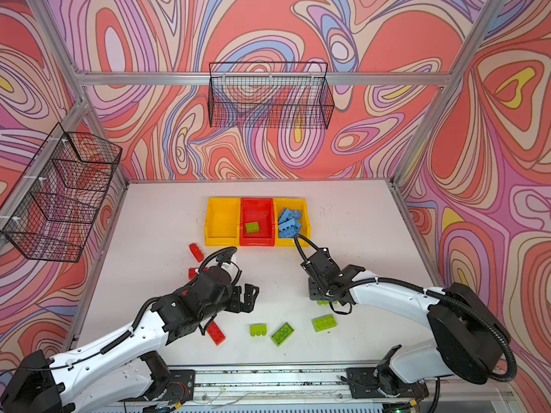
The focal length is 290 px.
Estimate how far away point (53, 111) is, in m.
0.843
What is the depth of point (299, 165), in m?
1.242
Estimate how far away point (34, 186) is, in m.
0.701
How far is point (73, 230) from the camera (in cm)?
76.9
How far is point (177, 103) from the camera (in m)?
1.019
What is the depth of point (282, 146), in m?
1.170
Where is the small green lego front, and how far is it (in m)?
(255, 330), 0.819 m
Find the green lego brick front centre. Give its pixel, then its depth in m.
(284, 333), 0.818 m
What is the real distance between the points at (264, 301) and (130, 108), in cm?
81.6
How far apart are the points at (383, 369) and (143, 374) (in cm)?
54.1
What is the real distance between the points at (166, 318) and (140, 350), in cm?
6.7
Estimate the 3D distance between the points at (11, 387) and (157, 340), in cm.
21.4
